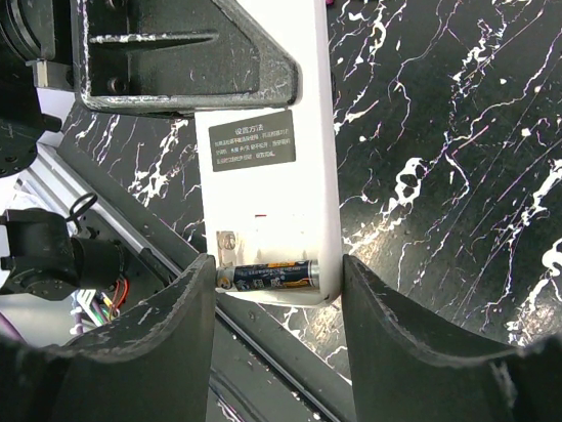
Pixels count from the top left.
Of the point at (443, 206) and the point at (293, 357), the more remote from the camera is the point at (293, 357).
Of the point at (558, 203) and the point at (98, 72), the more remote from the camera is the point at (558, 203).
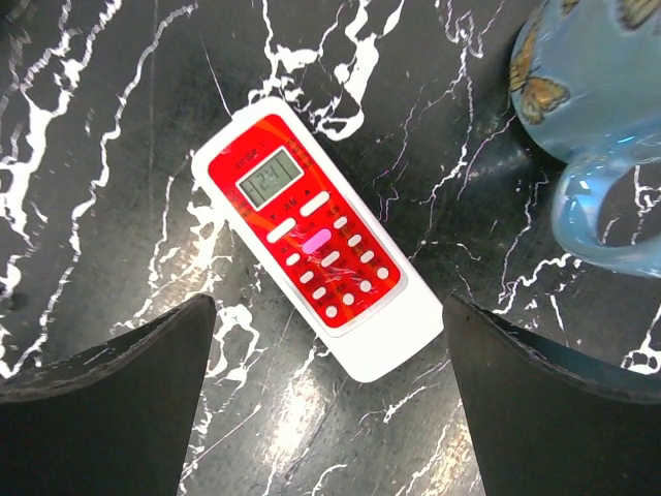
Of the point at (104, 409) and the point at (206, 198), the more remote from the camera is the point at (206, 198).
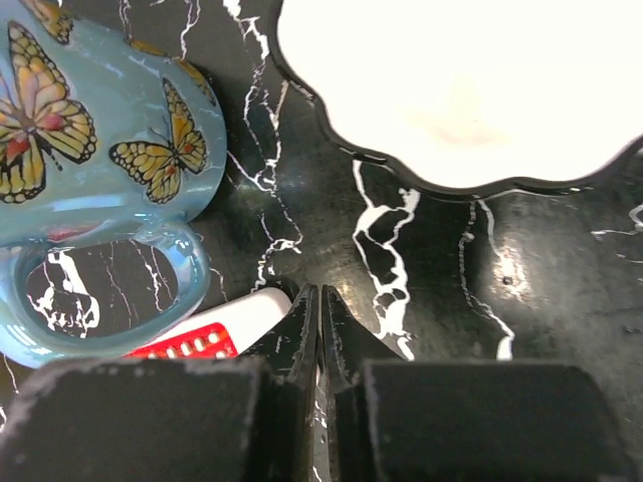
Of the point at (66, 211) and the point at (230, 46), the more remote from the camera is the point at (230, 46).
